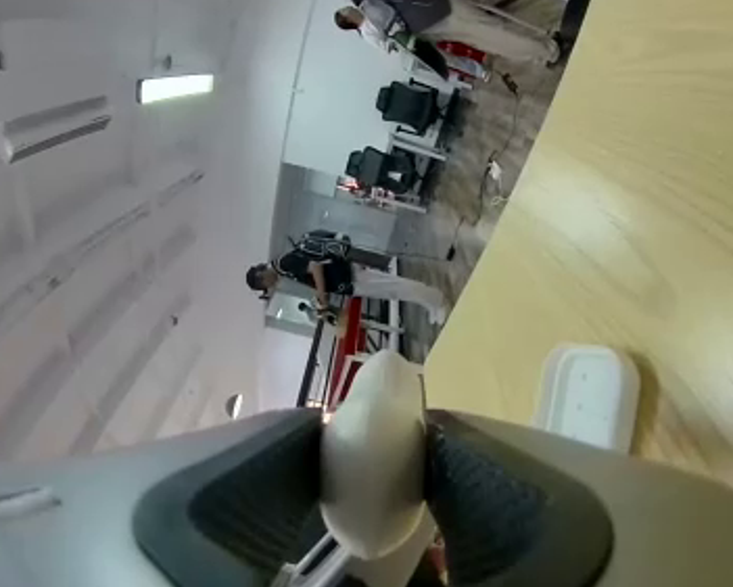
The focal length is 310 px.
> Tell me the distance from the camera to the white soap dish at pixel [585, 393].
202 mm
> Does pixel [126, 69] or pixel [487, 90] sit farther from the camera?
pixel [487, 90]
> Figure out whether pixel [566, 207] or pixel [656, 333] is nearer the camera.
pixel [656, 333]
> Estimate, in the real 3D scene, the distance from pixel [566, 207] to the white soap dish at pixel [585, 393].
176 mm
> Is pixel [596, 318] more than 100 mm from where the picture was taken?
yes
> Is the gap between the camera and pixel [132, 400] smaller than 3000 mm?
no
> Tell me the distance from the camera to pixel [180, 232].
4803 mm
